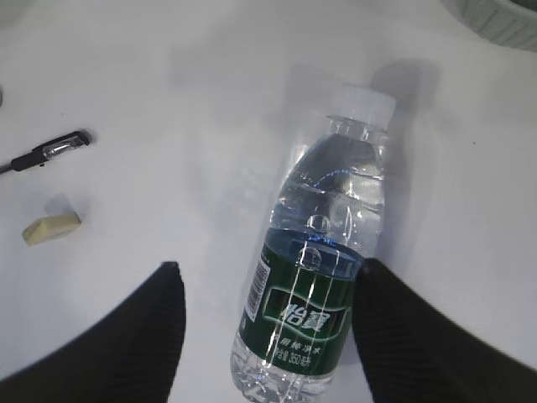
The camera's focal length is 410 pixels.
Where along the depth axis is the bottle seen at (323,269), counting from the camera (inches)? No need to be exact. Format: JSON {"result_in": 8}
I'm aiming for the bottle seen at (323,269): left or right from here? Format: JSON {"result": "right"}
